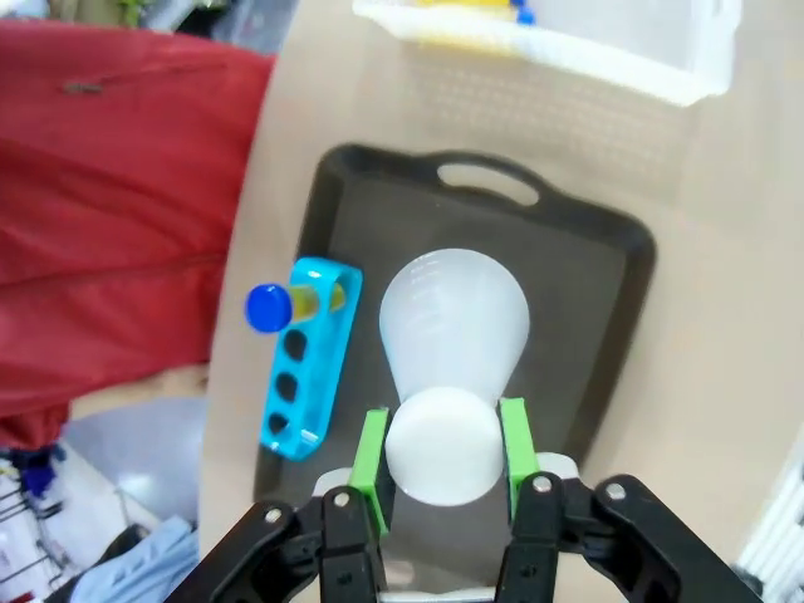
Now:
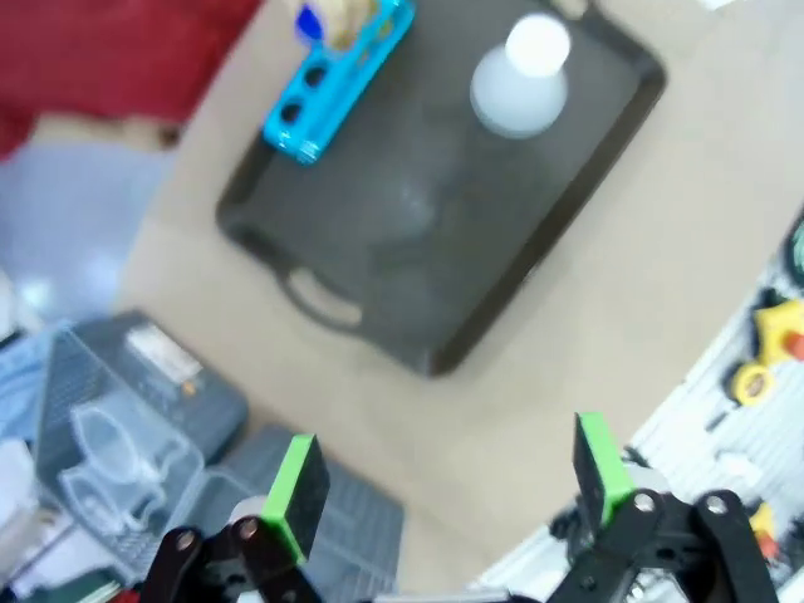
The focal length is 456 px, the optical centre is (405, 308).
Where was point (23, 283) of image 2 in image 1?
[124, 481]
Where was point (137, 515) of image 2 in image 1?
out of view
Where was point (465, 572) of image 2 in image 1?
out of view
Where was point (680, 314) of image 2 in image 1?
[733, 476]
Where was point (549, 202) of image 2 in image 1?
[562, 430]
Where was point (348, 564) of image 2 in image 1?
out of view
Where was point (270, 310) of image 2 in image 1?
hidden
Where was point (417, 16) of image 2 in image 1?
[365, 273]
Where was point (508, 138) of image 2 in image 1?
hidden
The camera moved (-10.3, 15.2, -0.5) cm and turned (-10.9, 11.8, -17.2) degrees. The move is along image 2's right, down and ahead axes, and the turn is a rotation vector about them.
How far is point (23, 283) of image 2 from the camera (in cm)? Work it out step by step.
Same point in image 1: (124, 481)
Lens distortion: too large to triangulate
Estimated depth ≈ 165.5 cm
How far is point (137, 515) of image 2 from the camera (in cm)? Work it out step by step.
Same point in image 1: out of view, so can't triangulate
Estimated depth ≈ 48.8 cm
